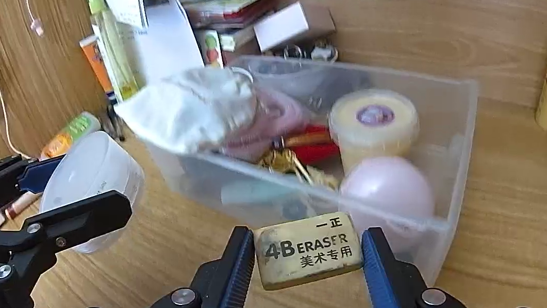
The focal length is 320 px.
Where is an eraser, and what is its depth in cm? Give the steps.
Location: (320, 247)
Edges: (301, 219), (314, 281)
Size in pixels = sqrt((314 - 301)^2 + (281 - 219)^2) = 63 px
Real size: about 2.4 cm
Distance = focal length * real size / size in pixels = 320 * 2.4 / 63 = 12.2 cm
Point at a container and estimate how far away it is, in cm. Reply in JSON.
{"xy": [446, 102], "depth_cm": 26.0}
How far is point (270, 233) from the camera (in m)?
0.120
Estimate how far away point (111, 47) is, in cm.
35.6
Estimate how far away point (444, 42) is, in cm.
33.9
